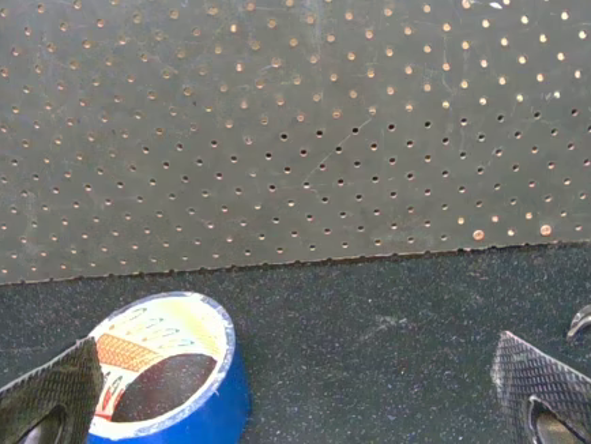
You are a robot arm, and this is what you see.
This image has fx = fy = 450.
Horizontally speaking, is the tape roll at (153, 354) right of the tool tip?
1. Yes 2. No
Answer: 2. No
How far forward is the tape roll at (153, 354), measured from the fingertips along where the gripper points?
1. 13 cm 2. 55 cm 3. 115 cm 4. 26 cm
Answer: 1. 13 cm
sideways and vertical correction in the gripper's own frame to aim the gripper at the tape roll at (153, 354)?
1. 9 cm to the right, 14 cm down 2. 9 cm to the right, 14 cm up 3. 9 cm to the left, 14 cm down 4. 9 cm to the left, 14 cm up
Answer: 3. 9 cm to the left, 14 cm down
